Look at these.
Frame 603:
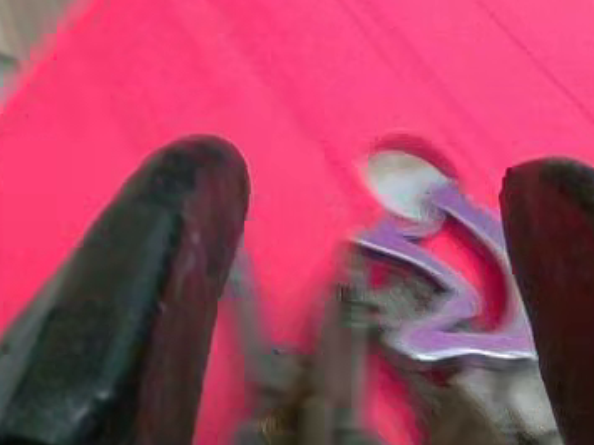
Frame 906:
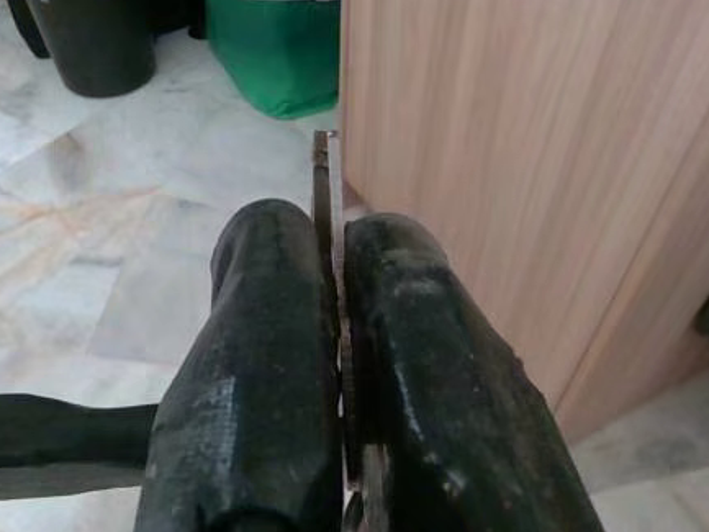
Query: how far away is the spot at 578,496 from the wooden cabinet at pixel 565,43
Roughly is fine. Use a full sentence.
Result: Measured in 3D, the distance from the wooden cabinet at pixel 565,43 to the spot at 578,496 is 62 cm.
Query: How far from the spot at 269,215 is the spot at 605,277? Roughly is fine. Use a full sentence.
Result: Going straight from the spot at 605,277 to the spot at 269,215 covers 67 cm.
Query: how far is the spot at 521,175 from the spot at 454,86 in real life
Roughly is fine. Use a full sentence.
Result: The distance of the spot at 454,86 from the spot at 521,175 is about 14 cm.
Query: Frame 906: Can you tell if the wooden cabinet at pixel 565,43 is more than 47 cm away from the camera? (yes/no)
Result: yes
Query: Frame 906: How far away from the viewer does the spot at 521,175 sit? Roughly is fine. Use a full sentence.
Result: The spot at 521,175 lies at roughly 75 cm from the camera.
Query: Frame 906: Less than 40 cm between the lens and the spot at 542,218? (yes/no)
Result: no
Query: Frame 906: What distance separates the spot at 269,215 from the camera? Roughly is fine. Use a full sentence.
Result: The spot at 269,215 appears at a camera distance of 8 cm.
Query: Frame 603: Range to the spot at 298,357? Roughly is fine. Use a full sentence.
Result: The photo places the spot at 298,357 at a depth of 17 cm.
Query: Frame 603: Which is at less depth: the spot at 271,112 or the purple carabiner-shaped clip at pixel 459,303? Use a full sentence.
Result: Of the spot at 271,112 and the purple carabiner-shaped clip at pixel 459,303, the one in front from the camera's view is the purple carabiner-shaped clip at pixel 459,303.
